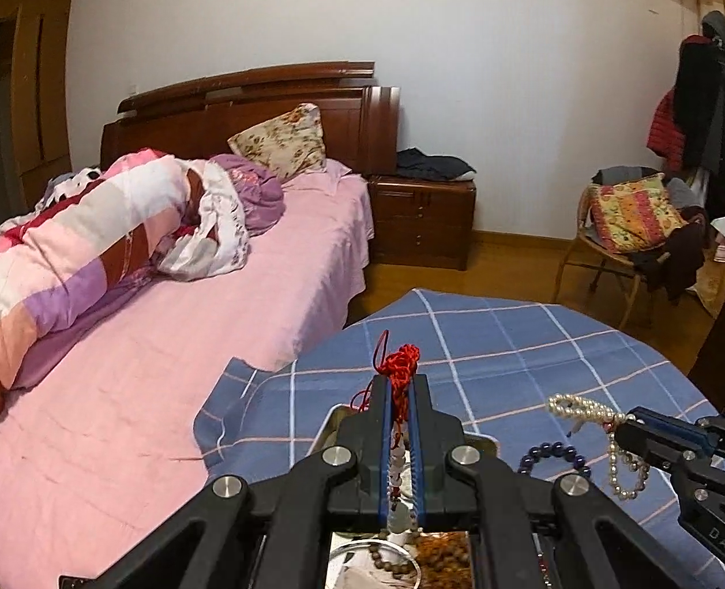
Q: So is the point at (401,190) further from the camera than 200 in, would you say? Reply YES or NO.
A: NO
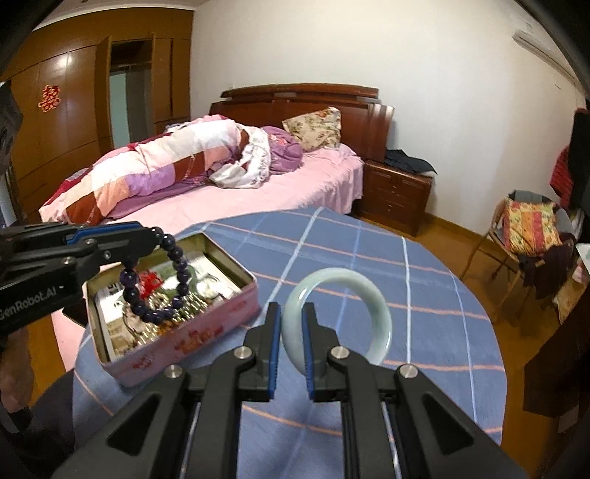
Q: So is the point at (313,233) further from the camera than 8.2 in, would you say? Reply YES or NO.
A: YES
